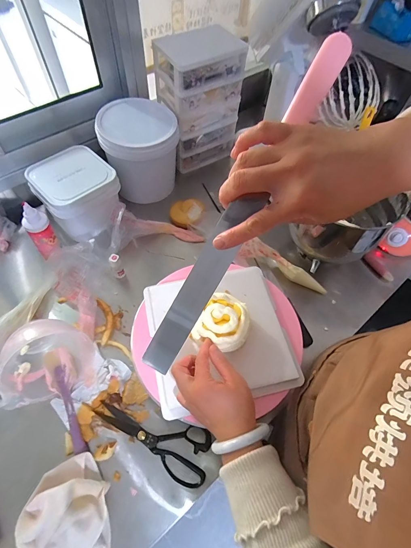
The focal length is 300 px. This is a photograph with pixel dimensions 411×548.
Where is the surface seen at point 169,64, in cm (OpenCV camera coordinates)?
(-8.6, -50.3, 71.6)

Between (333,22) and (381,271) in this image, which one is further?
(381,271)

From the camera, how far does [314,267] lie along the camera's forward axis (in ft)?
2.446

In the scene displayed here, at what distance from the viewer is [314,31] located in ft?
2.080

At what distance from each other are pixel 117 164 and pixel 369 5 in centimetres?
75.7

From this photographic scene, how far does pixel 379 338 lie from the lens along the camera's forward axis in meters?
0.357

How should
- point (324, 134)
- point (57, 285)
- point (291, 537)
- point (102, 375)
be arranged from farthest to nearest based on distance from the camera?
point (57, 285), point (102, 375), point (291, 537), point (324, 134)

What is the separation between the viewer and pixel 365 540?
0.231 metres

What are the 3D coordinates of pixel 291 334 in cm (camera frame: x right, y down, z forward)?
(15.3, 10.8, 53.0)

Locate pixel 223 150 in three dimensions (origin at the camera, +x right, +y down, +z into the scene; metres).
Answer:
(0.058, -0.387, 0.936)

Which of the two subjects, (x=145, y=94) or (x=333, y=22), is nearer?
(x=333, y=22)

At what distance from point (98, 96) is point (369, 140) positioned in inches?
30.41

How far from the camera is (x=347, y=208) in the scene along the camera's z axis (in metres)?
0.254

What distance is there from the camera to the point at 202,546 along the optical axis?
1027 mm

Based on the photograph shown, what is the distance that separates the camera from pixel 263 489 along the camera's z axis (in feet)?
1.069

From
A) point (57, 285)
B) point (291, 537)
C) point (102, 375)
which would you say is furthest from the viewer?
point (57, 285)

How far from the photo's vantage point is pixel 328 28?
0.622 metres

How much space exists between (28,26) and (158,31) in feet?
4.541

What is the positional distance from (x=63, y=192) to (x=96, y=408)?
0.461 m

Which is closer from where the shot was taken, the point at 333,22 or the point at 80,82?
the point at 333,22

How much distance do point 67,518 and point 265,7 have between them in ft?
4.295

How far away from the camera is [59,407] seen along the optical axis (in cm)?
55.5

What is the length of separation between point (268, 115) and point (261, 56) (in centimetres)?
14.1
